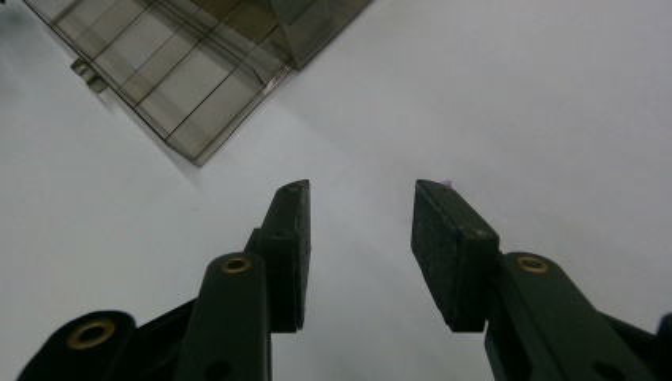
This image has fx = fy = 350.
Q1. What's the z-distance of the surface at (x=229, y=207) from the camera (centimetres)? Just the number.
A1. 19.6

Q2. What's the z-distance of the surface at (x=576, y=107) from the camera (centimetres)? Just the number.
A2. 17.8

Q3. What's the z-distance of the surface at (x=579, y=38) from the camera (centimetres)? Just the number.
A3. 19.2

